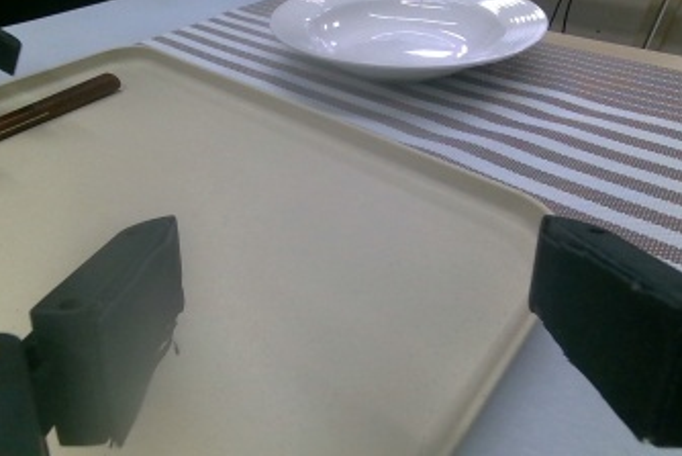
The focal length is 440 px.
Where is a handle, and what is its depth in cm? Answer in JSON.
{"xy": [94, 88], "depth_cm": 32.1}
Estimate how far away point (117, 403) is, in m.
0.07
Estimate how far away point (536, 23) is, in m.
0.32
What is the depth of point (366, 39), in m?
0.38
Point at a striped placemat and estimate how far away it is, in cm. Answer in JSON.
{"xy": [607, 133], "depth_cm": 26.5}
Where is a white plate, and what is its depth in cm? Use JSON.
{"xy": [399, 29], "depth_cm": 39.6}
